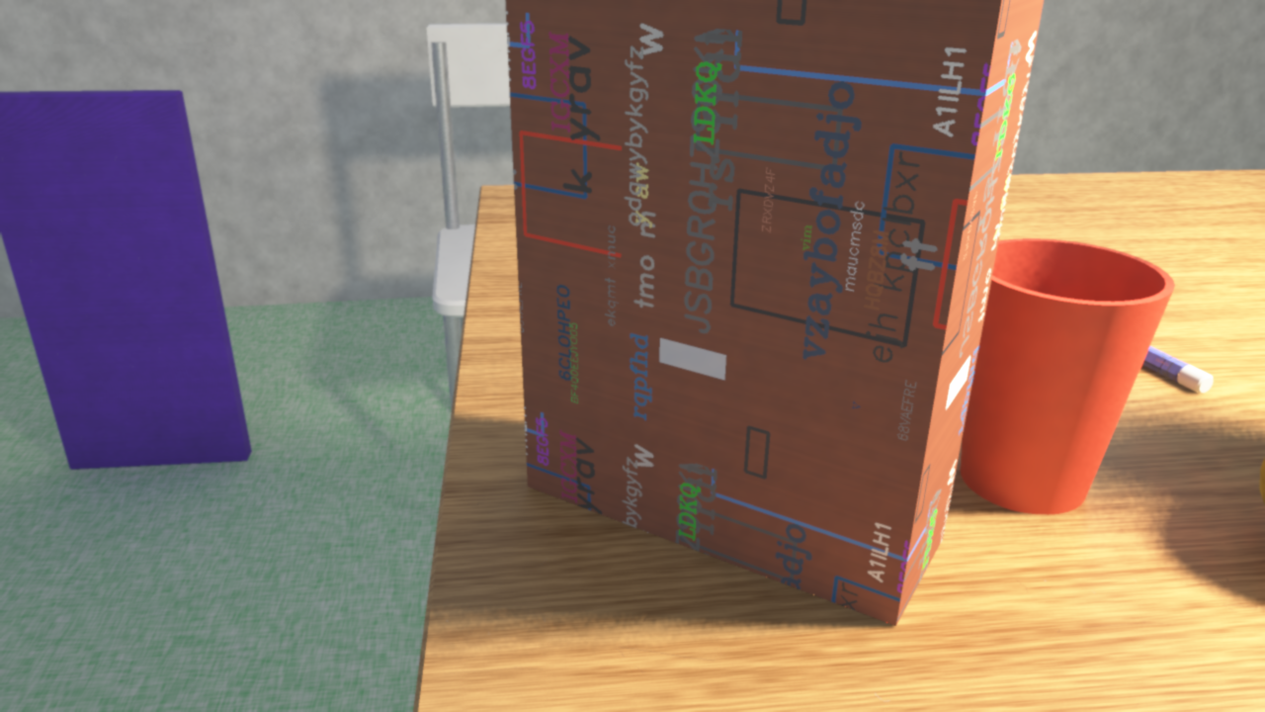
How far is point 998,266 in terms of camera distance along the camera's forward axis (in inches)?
15.54

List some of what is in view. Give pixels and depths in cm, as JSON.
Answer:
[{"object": "cup", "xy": [1055, 369], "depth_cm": 35.0}]

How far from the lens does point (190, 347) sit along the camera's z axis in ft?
6.05

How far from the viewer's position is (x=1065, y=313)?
33.8cm

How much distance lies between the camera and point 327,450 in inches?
79.22

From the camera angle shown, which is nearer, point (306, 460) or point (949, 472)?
point (949, 472)

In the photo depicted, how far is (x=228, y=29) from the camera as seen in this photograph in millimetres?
2399

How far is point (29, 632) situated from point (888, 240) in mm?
1680

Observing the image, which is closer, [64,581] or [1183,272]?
[1183,272]

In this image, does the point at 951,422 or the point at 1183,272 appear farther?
the point at 1183,272

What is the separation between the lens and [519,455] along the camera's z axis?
422mm

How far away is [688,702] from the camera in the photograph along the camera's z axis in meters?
0.29

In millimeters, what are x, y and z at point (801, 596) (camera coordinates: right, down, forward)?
(60, 86, 338)

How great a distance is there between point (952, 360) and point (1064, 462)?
0.361 ft

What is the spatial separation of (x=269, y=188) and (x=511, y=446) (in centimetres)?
240.3

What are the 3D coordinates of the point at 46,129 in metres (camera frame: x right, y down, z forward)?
(-1.018, -0.394, 1.643)

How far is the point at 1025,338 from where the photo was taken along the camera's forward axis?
1.150ft
